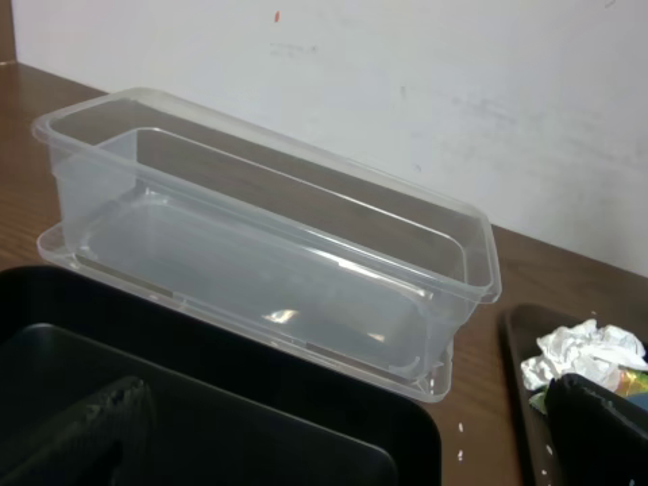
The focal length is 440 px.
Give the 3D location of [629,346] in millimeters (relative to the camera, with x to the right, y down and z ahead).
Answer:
(276, 93, 377)

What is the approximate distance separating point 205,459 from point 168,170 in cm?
26.7

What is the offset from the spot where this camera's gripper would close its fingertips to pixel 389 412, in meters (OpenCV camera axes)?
(0.035, 0.068, 0.165)

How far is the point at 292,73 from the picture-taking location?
1.847 feet

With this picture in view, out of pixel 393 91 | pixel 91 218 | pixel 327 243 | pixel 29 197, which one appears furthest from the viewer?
pixel 393 91

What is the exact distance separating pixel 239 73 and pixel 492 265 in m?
0.43

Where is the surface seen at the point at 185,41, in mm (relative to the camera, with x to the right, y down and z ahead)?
(-176, -259, 570)

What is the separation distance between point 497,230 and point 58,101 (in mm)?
599

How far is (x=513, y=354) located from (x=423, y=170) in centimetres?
30.1

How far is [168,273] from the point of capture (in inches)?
13.34

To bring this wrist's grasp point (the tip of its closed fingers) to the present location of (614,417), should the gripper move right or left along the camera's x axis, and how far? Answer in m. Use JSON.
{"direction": "right", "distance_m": 0.044}

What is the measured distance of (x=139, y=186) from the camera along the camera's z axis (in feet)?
1.05

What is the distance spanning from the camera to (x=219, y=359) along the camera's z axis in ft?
0.89

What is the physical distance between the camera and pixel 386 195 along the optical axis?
0.39m

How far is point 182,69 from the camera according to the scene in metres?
0.59

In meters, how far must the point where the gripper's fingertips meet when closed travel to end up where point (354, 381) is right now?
0.17

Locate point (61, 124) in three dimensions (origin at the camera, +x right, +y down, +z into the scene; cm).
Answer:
(-18.4, -8.3, 31.7)

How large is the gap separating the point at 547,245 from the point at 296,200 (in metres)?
0.39

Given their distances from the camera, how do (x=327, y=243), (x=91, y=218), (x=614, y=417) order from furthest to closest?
(x=91, y=218), (x=327, y=243), (x=614, y=417)

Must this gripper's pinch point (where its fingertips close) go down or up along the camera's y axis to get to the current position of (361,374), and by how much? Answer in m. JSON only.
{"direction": "down", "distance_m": 0.062}

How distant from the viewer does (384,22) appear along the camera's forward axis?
0.51m

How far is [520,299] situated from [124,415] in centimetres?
45.4

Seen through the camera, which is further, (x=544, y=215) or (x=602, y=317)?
(x=544, y=215)

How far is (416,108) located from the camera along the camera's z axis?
554mm

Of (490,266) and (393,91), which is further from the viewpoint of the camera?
(393,91)

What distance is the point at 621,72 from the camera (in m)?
0.49

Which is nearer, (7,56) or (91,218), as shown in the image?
(91,218)
